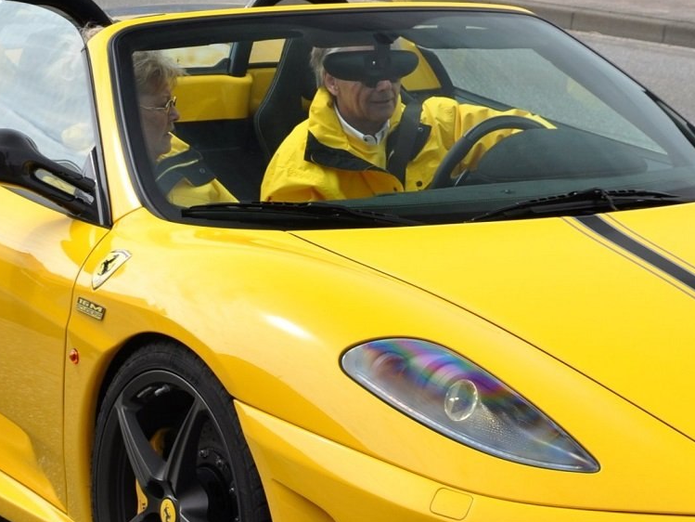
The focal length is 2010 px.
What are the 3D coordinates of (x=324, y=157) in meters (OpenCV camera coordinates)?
(-0.05, -0.23, 4.55)

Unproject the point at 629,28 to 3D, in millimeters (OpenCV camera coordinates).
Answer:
(2126, -1752, 15119)

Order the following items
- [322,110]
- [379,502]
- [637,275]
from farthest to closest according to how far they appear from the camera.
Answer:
[322,110]
[637,275]
[379,502]

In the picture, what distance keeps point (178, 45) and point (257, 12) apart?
0.27 metres

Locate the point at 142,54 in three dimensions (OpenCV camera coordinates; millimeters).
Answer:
(-460, -464, 4555)

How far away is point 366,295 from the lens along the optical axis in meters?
3.70

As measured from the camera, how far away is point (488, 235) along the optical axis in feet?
13.4

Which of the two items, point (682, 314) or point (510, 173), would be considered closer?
point (682, 314)

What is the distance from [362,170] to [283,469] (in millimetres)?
1237

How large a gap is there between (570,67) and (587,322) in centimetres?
139

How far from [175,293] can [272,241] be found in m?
0.25

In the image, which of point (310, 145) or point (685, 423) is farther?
point (310, 145)

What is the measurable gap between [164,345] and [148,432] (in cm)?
20

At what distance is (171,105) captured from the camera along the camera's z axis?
15.1ft

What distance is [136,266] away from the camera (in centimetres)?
400

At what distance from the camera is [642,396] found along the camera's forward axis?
3.50m

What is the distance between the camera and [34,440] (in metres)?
4.29

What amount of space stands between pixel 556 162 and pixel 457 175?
23 cm

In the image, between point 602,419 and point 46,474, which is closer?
point 602,419

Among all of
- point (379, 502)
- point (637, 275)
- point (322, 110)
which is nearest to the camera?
point (379, 502)

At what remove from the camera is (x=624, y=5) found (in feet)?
52.0

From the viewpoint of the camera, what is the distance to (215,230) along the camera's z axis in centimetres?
407

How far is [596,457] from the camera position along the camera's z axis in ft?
10.9
